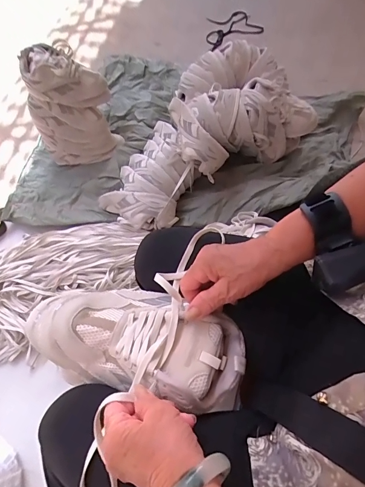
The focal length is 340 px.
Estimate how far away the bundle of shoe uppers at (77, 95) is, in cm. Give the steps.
Edges: (55, 40), (90, 163)
True size ≈ 36.7 cm
Size in pixels = √((90 - 55)² + (163 - 40)²) = 128 px
Depth = focal length · true size / size in pixels = 340 · 36.7 / 128 = 97.5 cm
